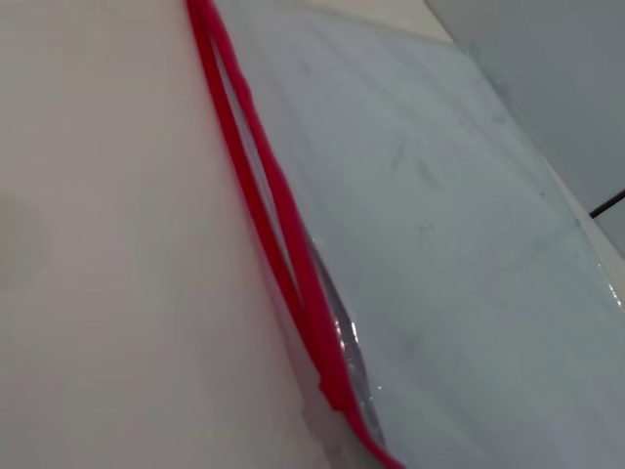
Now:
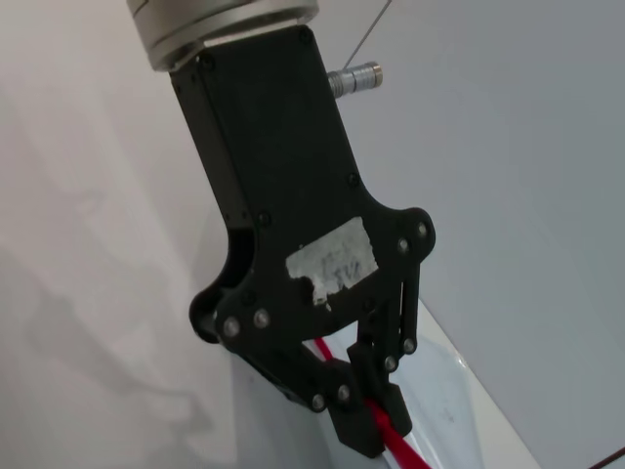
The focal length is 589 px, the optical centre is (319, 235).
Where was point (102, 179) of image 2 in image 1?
out of view
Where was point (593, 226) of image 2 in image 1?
out of view
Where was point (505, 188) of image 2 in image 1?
out of view
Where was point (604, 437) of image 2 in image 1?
out of view
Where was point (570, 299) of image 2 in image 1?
out of view
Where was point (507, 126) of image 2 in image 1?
out of view
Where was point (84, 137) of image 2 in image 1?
out of view
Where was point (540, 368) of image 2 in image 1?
[573, 69]
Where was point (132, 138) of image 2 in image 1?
out of view
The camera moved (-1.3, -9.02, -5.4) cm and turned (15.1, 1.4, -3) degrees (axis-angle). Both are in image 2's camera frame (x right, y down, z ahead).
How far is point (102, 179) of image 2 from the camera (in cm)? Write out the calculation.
Match in image 1: out of view, so can't triangulate
Estimated depth ≈ 37.8 cm
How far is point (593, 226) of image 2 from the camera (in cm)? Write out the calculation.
Match in image 1: out of view, so can't triangulate
Estimated depth ≈ 40.2 cm
